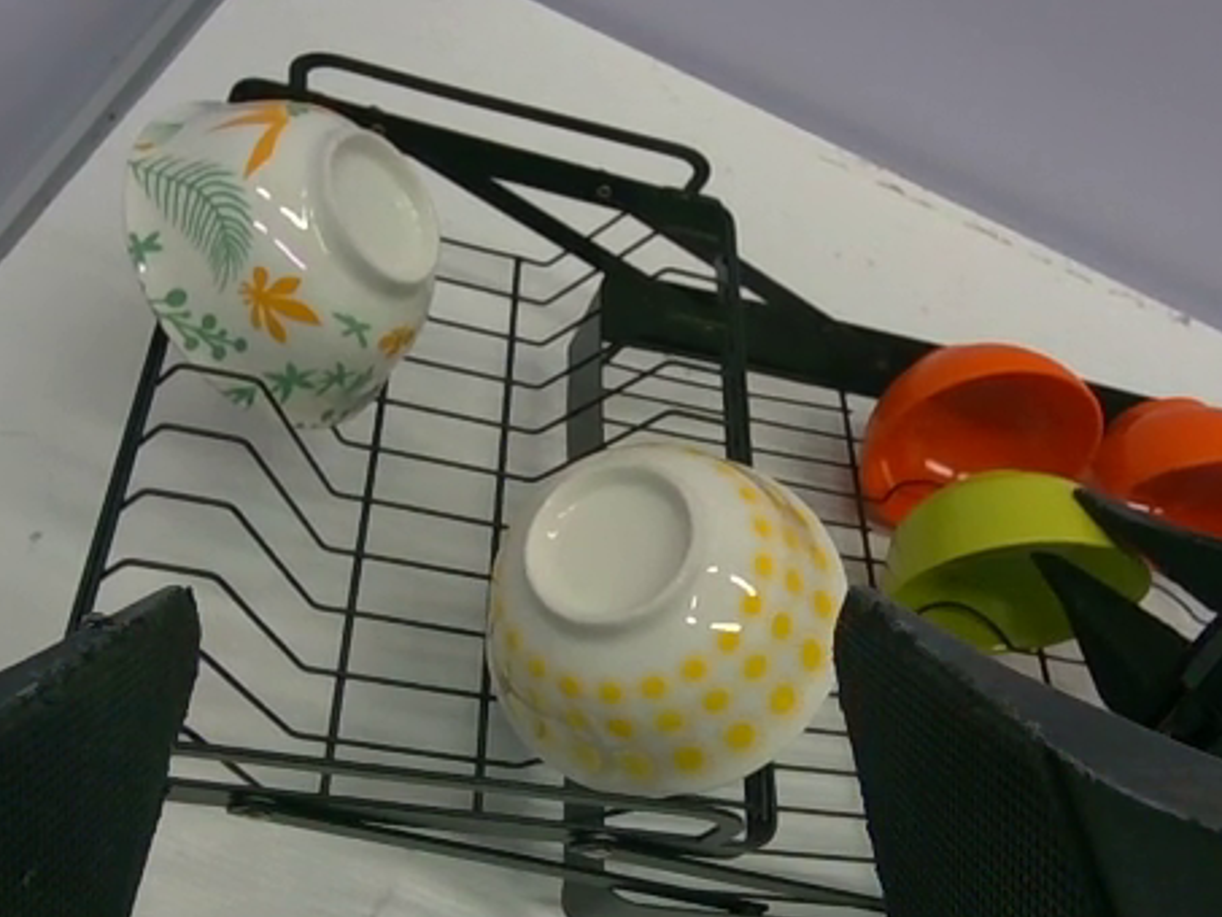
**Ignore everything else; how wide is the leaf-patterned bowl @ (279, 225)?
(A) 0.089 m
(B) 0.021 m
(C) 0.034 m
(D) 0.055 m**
A

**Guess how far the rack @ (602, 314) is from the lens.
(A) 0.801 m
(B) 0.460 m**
B

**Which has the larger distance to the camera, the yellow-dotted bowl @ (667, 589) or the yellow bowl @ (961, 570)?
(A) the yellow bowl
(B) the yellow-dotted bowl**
A

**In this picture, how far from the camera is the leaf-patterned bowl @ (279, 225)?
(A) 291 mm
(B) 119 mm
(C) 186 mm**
A

